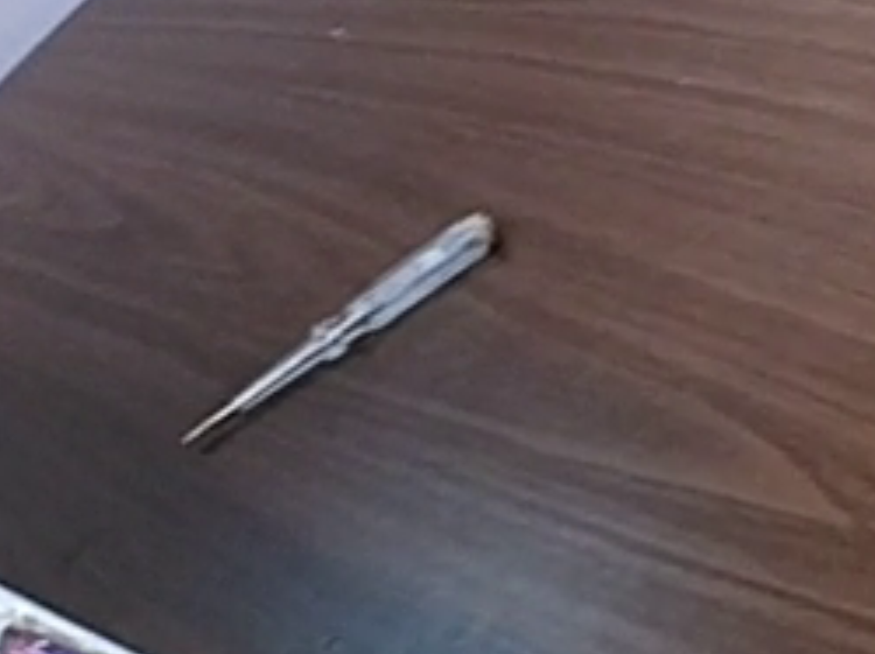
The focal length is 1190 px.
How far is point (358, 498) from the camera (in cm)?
37.2
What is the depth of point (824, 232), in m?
0.362
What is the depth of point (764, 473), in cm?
32.1
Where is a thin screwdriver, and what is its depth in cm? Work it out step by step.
Position in the image: (467, 239)
Edge pixels: (186, 446), (492, 224)
Size in the image = sqrt((492 - 186)**2 + (446 - 224)**2) = 378 px
Real size ~ 13.4 cm
Depth = focal length * real size / size in the image = 1190 * 13.4 / 378 = 42.2 cm
